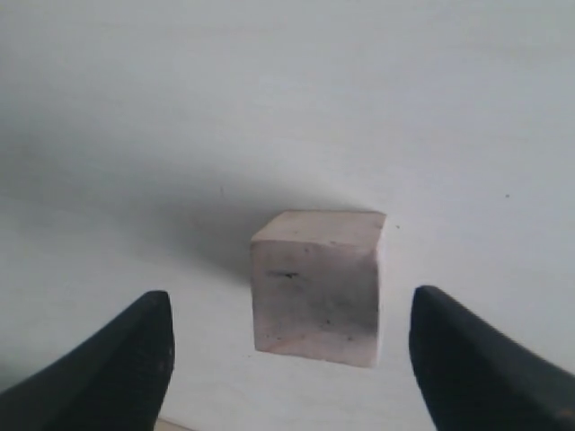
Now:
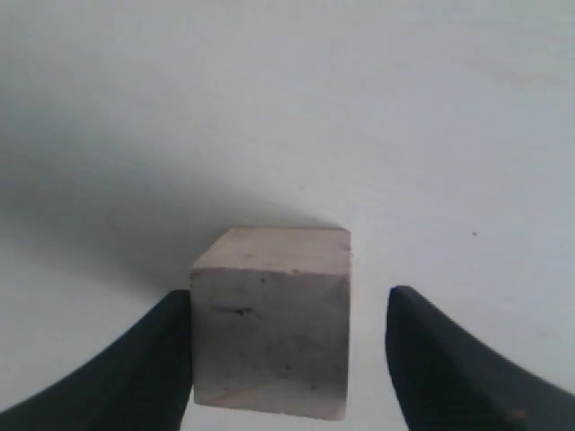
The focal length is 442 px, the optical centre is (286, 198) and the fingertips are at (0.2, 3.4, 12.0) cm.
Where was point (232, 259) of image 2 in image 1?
[282, 234]
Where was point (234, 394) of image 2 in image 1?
[285, 343]
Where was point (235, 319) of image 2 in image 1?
[286, 281]
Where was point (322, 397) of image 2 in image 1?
[357, 347]
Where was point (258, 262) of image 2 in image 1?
[303, 236]
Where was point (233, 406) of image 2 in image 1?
[285, 353]
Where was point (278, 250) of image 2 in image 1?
[320, 225]
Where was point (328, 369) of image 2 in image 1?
[361, 324]
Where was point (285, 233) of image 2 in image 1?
[330, 214]
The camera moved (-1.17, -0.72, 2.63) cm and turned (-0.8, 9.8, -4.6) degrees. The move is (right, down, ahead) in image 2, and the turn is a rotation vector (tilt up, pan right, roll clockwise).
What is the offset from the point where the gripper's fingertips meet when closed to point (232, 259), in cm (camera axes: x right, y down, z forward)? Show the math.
In image 1: (282, 234)
Lens distortion: small
Corrected for the turn = (282, 234) rotated by (0.8, -9.8, 4.6) degrees = (203, 225)
Parallax in y = 225 - 259 = -34 px
Pixels from centre = 225 - 198 = 27 px
Depth = (focal length · move down - pixels from centre · move ahead) / parallax = (442 · (-0.72) - 27 · 2.63) / (-34) = (-318.24 - 71.01) / (-34) = -389.25 / (-34) = 11.4 cm
Right of the camera = (x - centre x) · depth / focal length = (232 - 286) · 11.4 / 442 = -1.4 cm
Down from the camera = (y - centre y) · depth / focal length = (259 - 198) · 11.4 / 442 = 1.6 cm
Offset = (right, down, depth) - fingertips = (-1.4, 1.6, 11.4) - (0.2, 3.4, 12.0) = (-1.6, -1.8, -0.6) cm
Between the fingers? no
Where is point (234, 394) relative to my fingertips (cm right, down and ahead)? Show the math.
In image 1: (285, 343)
Lens distortion: small
Corrected for the turn = (285, 343) rotated by (0.8, -9.8, 4.6) degrees = (197, 335)
Parallax in y = 335 - 394 = -59 px
Pixels from centre = 335 - 198 = 137 px
Depth = (focal length · move down - pixels from centre · move ahead) / parallax = (442 · (-0.72) - 137 · 2.63) / (-59) = (-318.24 - 360.31) / (-59) = -678.55 / (-59) = 11.5 cm
Right of the camera = (x - centre x) · depth / focal length = (234 - 286) · 11.5 / 442 = -1.4 cm
Down from the camera = (y - centre y) · depth / focal length = (394 - 198) · 11.5 / 442 = 5.1 cm
Offset = (right, down, depth) - fingertips = (-1.4, 5.1, 11.5) - (0.2, 3.4, 12.0) = (-1.6, 1.7, -0.5) cm
Between the fingers? maybe
